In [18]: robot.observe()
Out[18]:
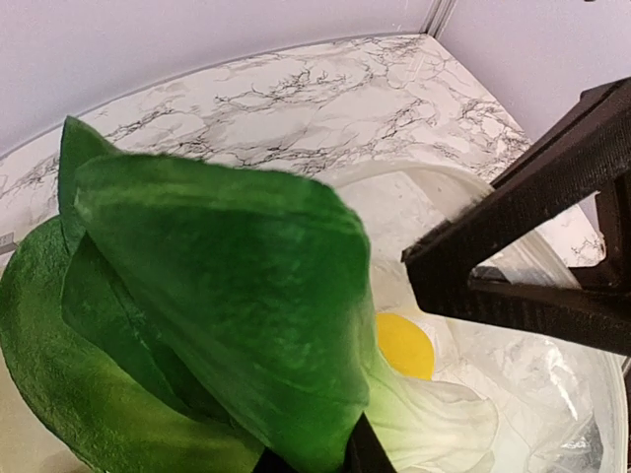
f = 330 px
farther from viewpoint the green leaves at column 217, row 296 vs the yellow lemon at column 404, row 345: the yellow lemon
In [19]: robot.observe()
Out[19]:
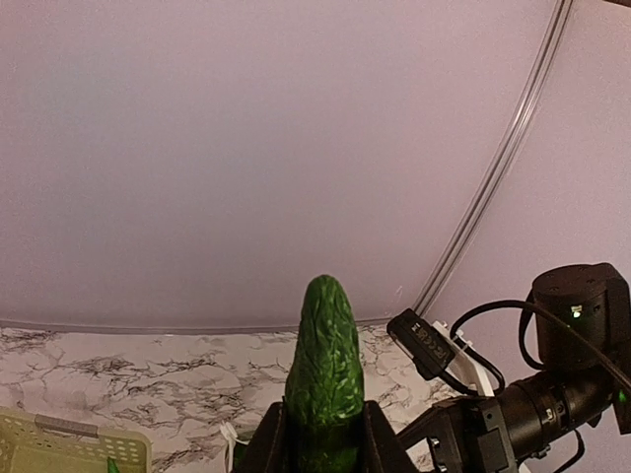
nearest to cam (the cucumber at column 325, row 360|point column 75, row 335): the cucumber at column 325, row 360
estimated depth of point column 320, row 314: 8.6 cm
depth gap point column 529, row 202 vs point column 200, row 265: 9.9 cm
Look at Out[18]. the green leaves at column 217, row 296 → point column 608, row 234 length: 10.2 cm
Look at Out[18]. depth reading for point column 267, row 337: 6.8 cm
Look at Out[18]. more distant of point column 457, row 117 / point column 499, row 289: point column 457, row 117
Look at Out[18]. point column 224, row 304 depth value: 6.7 cm
